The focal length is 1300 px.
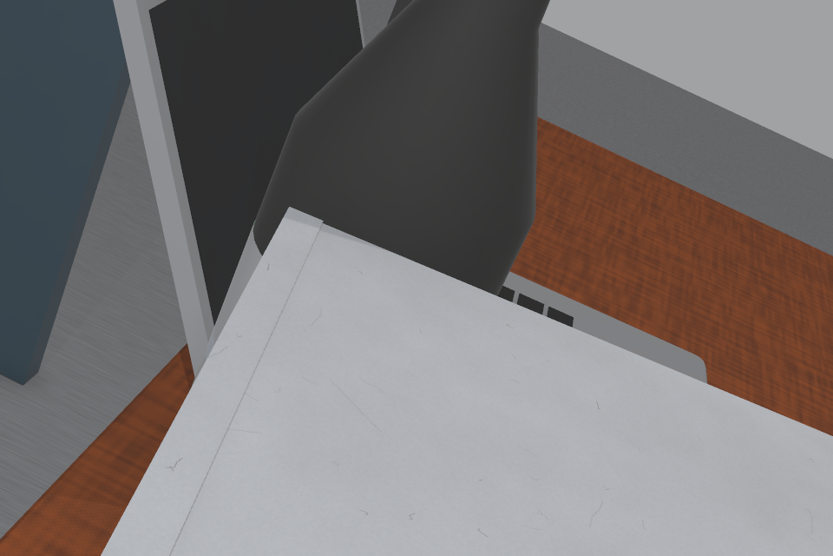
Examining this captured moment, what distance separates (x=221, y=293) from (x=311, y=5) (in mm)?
206

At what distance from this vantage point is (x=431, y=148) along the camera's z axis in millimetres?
345

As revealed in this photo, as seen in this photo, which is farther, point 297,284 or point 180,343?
point 180,343

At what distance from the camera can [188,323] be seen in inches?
18.73

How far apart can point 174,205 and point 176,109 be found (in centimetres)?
3.4

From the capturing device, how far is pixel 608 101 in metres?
4.230

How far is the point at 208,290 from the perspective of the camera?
48.0 centimetres

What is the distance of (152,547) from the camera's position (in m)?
0.210

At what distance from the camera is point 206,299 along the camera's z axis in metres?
0.478

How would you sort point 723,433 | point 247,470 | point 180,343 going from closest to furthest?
1. point 247,470
2. point 723,433
3. point 180,343

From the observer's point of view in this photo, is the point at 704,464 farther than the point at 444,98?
No

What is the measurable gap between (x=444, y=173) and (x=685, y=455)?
0.318ft

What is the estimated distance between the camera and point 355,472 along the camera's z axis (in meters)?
0.251

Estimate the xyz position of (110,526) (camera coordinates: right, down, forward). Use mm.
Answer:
(-113, 91, 478)

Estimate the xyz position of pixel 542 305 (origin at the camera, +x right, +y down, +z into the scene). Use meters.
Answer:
(0.074, 0.016, 0.765)

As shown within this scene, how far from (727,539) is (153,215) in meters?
2.107

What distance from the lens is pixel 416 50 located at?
1.139 feet

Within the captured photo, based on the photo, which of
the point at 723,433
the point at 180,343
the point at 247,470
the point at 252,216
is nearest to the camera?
the point at 247,470

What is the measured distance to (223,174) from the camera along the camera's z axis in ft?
1.651

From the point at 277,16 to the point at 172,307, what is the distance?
1530 millimetres

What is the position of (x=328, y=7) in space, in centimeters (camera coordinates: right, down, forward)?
(-4.6, -14.1, 67.5)

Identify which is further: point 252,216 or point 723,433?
point 252,216

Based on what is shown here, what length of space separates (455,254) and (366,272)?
0.115ft
